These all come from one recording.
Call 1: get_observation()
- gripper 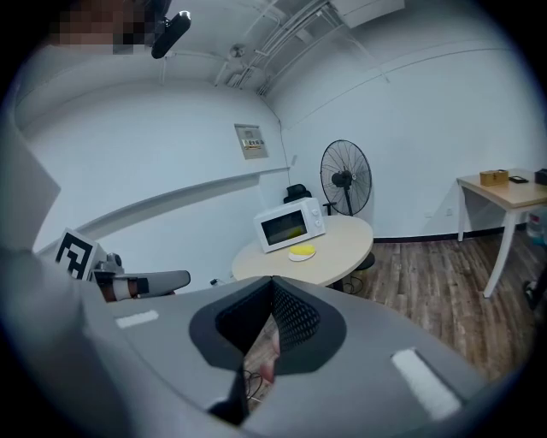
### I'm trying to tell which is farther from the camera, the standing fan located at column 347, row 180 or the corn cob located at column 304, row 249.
the standing fan

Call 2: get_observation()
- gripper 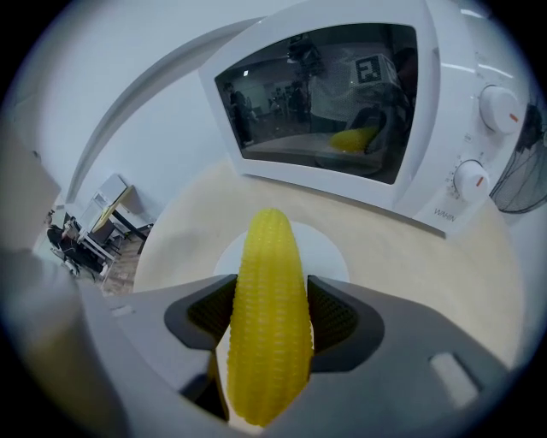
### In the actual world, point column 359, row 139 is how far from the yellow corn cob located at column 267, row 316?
around 0.19 m

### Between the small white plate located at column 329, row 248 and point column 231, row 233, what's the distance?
around 0.15 m

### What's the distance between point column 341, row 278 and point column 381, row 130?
around 0.16 m

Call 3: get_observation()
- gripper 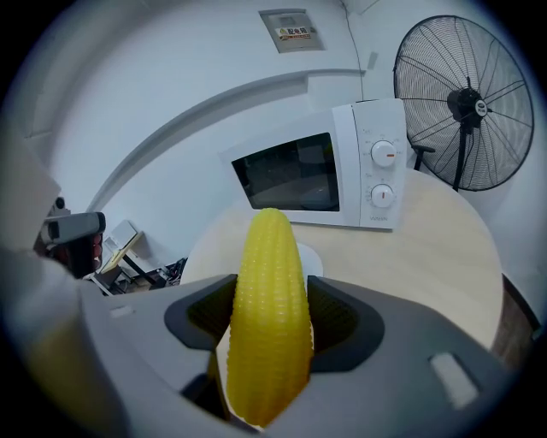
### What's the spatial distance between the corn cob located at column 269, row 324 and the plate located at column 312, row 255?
around 0.21 m

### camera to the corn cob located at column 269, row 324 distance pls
around 0.06 m

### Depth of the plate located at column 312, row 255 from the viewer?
around 0.25 m

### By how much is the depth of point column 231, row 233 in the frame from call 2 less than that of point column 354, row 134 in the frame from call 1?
1.14 m

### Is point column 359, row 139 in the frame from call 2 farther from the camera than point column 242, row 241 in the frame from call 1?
no

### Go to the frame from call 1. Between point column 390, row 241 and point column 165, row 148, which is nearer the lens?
point column 165, row 148

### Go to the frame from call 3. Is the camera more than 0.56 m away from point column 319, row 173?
no

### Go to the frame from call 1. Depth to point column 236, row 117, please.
around 1.56 m

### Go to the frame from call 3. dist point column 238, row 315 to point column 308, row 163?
around 0.26 m

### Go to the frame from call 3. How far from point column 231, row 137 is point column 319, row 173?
around 1.11 m

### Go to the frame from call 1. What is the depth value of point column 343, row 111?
around 1.30 m

